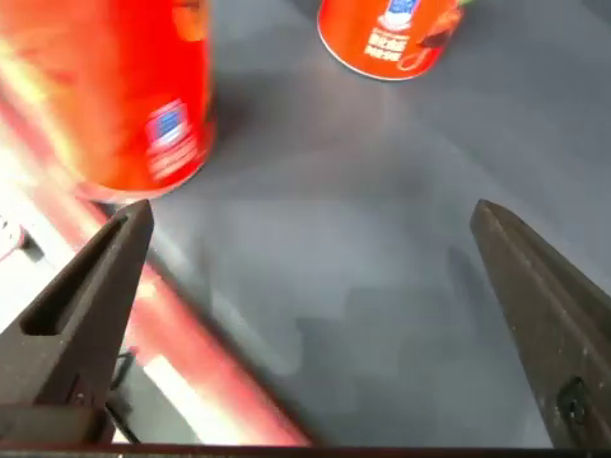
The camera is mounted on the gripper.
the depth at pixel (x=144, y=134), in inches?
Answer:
Its depth is about 5.1 inches.
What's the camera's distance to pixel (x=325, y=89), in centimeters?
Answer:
It's 21.1 centimeters away.
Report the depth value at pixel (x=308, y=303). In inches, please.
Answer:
6.4 inches or so.
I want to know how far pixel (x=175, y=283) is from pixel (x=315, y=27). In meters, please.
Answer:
Approximately 0.160 meters.
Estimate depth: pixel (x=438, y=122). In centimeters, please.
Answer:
Approximately 21.7 centimeters.
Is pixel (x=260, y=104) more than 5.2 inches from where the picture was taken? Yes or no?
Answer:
Yes.
